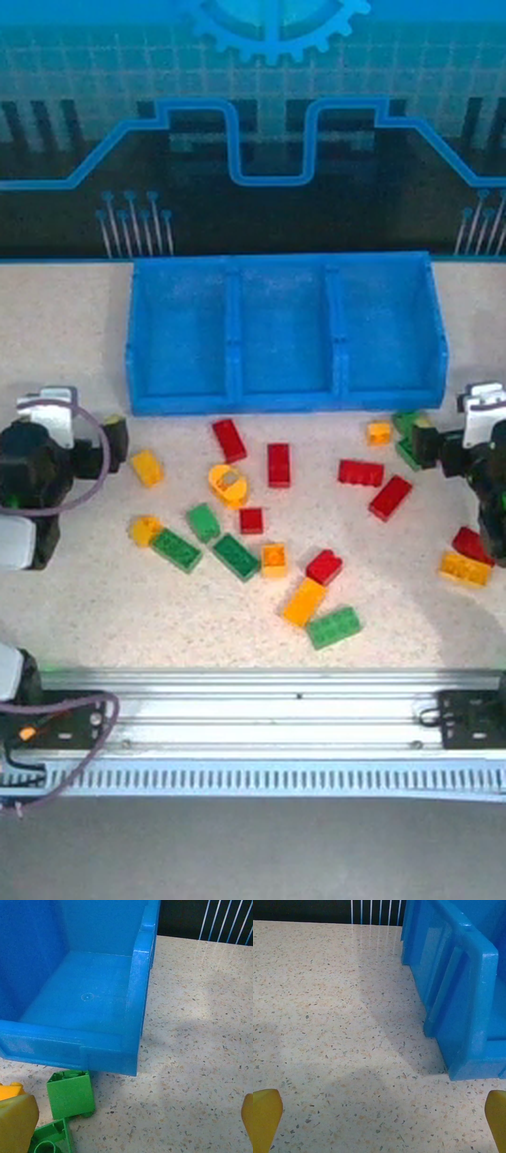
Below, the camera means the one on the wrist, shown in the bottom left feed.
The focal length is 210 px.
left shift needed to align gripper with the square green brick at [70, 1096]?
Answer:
Yes.
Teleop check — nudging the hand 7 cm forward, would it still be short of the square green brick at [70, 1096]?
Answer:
No.
